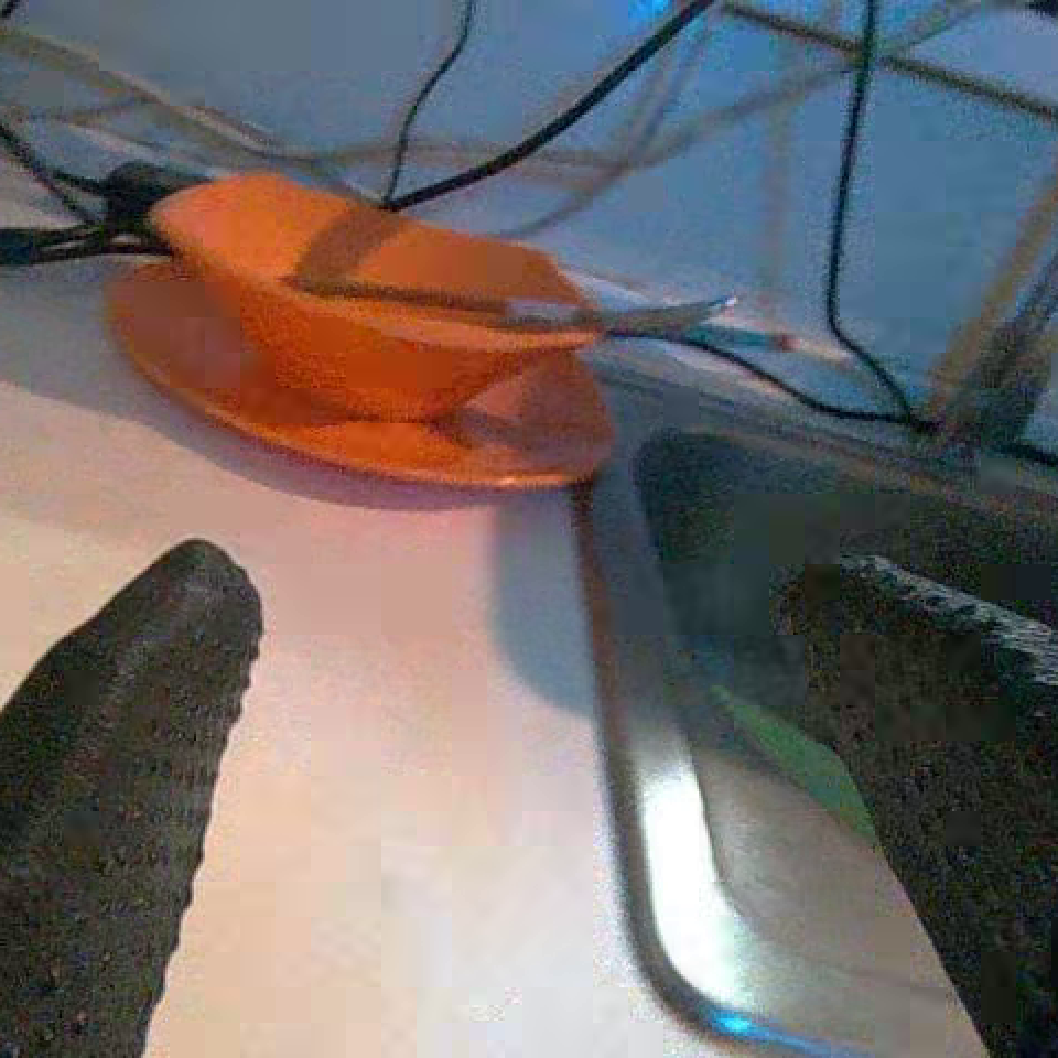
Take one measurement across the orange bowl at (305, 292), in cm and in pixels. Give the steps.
Real span ≈ 13.2 cm
Opposite edges: (178, 255), (536, 359)
Span in pixels = √((536 - 178)² + (359 - 255)²) = 373 px
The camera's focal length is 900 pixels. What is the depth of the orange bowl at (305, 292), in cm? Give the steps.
Depth = focal length × real span / span in pixels = 900 × 13.2 / 373 = 31.8 cm
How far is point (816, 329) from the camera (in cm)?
57.2
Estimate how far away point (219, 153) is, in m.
0.534
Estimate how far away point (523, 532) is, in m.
0.331
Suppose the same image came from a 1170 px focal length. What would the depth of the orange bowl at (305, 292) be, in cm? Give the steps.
Depth = focal length × real span / span in pixels = 1170 × 13.2 / 373 = 41.4 cm
